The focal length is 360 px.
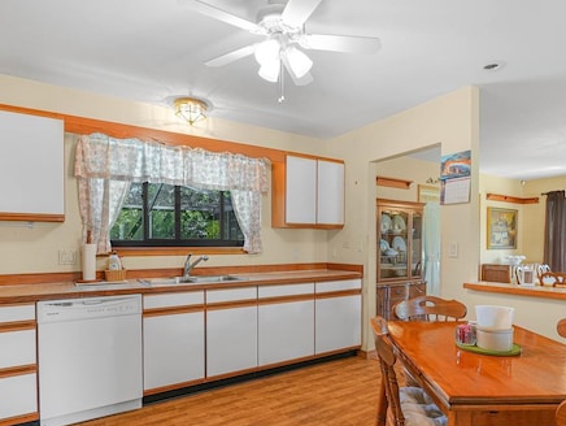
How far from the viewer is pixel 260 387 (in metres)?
3.00

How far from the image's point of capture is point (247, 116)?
3750 millimetres

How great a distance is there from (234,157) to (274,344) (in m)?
1.90

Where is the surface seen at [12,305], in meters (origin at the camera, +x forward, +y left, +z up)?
(2.35, 1.68, -0.59)

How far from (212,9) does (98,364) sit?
233cm

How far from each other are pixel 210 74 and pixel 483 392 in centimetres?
273

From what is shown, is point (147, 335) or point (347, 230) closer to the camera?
point (147, 335)

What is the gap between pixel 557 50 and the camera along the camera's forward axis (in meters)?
2.39

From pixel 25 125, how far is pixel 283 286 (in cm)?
231

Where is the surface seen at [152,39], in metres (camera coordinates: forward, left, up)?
(2.49, 0.81, 1.07)

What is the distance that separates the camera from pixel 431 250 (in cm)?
522

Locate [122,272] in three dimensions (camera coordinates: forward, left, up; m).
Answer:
(3.08, 1.32, -0.51)

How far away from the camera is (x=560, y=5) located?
1943mm

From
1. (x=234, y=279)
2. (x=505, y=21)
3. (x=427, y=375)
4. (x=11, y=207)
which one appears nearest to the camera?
(x=427, y=375)

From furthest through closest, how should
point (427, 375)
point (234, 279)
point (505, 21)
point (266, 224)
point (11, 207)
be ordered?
point (266, 224), point (234, 279), point (11, 207), point (505, 21), point (427, 375)

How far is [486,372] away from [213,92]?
9.48 ft

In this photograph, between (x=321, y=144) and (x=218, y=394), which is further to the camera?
(x=321, y=144)

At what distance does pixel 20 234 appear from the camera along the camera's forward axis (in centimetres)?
293

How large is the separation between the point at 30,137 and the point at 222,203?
5.44ft

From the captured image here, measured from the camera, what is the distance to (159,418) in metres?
2.51

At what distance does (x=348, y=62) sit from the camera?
2655mm

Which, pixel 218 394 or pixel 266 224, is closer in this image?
pixel 218 394

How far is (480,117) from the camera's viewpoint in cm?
365
